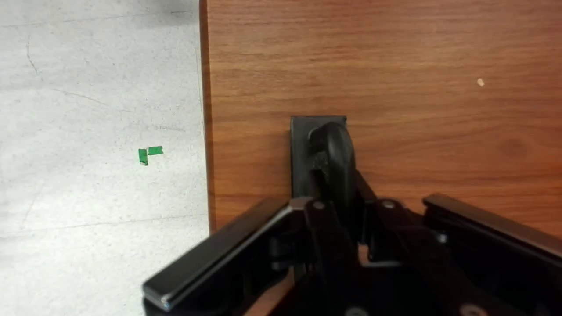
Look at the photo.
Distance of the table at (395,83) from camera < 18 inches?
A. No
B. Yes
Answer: B. Yes
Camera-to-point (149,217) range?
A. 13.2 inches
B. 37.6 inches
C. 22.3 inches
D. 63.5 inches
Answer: B. 37.6 inches
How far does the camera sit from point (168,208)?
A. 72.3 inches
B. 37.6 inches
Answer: B. 37.6 inches
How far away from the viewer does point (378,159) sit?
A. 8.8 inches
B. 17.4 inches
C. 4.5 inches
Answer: A. 8.8 inches
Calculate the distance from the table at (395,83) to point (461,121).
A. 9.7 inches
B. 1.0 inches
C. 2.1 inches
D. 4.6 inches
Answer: C. 2.1 inches
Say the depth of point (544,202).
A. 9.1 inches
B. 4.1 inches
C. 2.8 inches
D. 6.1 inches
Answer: A. 9.1 inches
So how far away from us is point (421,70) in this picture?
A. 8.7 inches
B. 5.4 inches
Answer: A. 8.7 inches
